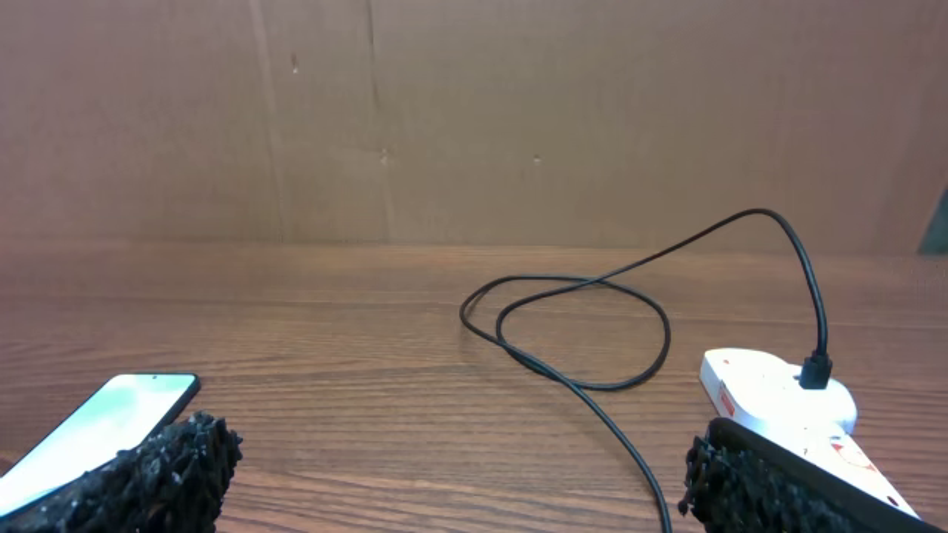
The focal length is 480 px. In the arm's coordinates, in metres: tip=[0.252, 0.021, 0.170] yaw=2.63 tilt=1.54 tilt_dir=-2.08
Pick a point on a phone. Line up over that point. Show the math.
Phone: at (139, 400)
Where the gripper would land: below the picture
Error right in the picture ~ -0.257 m
Error up in the picture ~ 0.209 m
Picture right, in the arm's axes = (cos(yaw), sin(yaw)) = (cos(2.63), sin(2.63)) = (-0.872, 0.490)
Picture up, in the arm's axes = (-sin(yaw), cos(yaw)) = (-0.490, -0.872)
Move = error right * picture right + error up * picture up = -0.257 * (-0.872, 0.490) + 0.209 * (-0.490, -0.872) = (0.122, -0.308) m
Target = tip + move = (0.252, 0.021) + (0.122, -0.308) = (0.374, -0.287) m
Length of the move = sqrt(0.122**2 + (-0.308)**2) = 0.331 m
Already lined up (within 0.02 m)? 0.331 >= 0.02, so no
